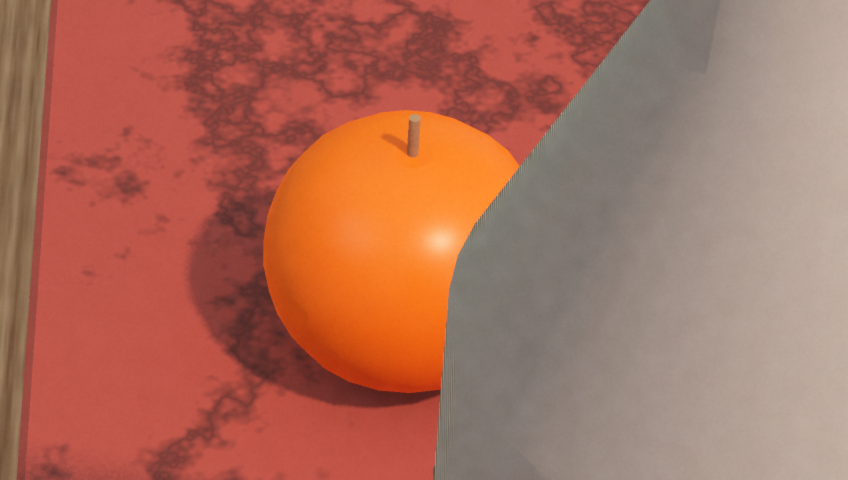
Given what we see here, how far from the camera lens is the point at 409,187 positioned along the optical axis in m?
0.538

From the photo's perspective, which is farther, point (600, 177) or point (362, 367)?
point (362, 367)

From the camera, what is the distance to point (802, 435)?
0.301 m

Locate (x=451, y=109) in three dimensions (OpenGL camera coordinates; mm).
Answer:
(7, 33, -644)

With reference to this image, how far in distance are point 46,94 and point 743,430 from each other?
0.371 meters

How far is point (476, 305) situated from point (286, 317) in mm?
232

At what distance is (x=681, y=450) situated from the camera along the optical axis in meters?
0.303

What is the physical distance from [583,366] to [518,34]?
36.7 cm

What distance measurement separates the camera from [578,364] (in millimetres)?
307

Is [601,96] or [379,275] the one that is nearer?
[601,96]

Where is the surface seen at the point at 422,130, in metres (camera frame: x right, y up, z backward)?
(0.000, 0.024, -0.551)

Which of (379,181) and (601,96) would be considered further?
(379,181)

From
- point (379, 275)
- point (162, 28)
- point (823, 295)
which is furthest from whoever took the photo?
point (162, 28)

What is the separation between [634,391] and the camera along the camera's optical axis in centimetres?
30.3

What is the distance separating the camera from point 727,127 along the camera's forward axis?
0.289m

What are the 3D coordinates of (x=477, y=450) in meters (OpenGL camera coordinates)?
(0.007, -0.027, -0.325)

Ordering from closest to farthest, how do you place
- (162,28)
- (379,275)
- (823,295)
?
(823,295), (379,275), (162,28)

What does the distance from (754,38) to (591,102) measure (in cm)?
3.2

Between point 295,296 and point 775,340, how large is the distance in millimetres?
258

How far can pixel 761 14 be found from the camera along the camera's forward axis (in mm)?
280

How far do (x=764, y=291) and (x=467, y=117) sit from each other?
351 millimetres

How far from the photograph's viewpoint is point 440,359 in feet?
1.785

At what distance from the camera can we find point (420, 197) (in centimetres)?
53.6
